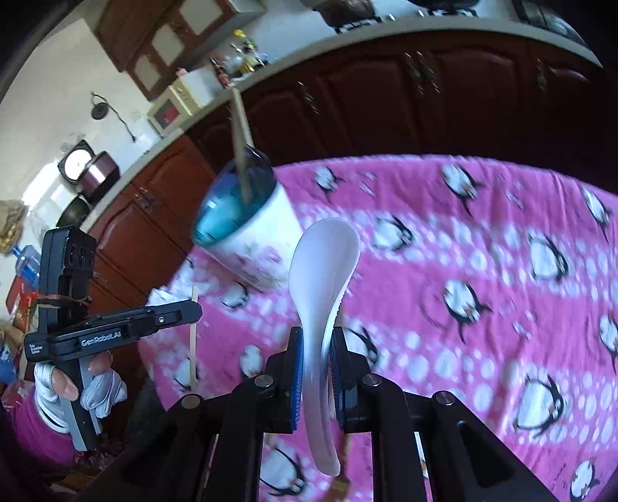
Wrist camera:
[request] Compare point (343, 124) with point (133, 268): which one is closer to the camera?
[reply] Of point (343, 124) and point (133, 268), the one in front from the camera's view is point (343, 124).
[request] What's the distance from my viewpoint to point (362, 91) (cm)?
[reply] From where the picture was taken, point (362, 91) is about 61.9 centimeters away.
[request] Which has the lower depth value, point (235, 400) or point (208, 190)?
[reply] Point (235, 400) and point (208, 190) differ in depth, and the closer of them is point (235, 400).
[request] Is point (224, 165) out past 290 centimeters from the camera? (Y/N)
[reply] N.
[request] Give me the depth of point (374, 424). I need it in cm.
[reply] Seen from the camera, point (374, 424) lies at a depth of 6.1 centimeters.
[request] what is distance between point (224, 165) and point (208, 190)
I need it in cm.
[reply] The estimated distance from point (208, 190) to point (224, 165) is 17.7 centimeters.
